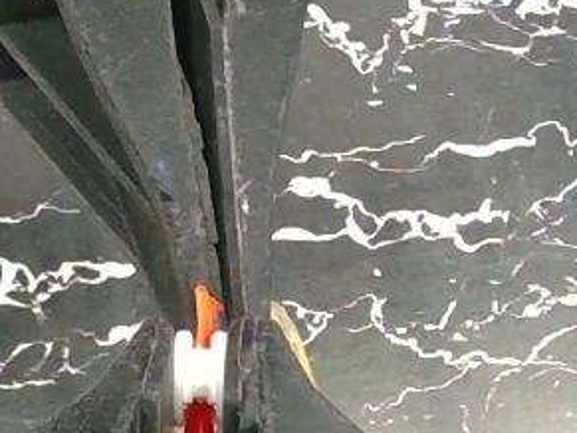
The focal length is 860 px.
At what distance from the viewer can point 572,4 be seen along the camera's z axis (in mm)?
517

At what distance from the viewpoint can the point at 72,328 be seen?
41.6 cm

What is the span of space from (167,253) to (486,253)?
1.049 feet

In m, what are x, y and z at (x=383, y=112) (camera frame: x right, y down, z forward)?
(0.052, -0.057, 0.478)

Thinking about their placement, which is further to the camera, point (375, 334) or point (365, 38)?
point (365, 38)

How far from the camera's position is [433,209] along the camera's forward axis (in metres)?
0.460

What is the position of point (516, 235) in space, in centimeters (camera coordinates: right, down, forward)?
(12.0, 1.0, 45.9)

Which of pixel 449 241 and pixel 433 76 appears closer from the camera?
pixel 449 241

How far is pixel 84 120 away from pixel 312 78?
32.8 centimetres

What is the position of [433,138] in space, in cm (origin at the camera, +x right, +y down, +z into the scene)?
(7.8, -4.3, 47.5)

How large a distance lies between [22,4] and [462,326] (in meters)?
0.329

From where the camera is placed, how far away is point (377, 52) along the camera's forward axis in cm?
49.1

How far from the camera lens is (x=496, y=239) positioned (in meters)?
0.457

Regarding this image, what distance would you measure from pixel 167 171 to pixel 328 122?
336 mm

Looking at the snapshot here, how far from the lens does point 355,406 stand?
418 millimetres

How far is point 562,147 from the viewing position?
1.578 feet

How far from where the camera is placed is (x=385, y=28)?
497 millimetres

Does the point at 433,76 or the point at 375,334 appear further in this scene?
the point at 433,76

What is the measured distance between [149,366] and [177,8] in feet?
0.187

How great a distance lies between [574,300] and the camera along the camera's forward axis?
450 millimetres

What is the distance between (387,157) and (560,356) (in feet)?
0.444
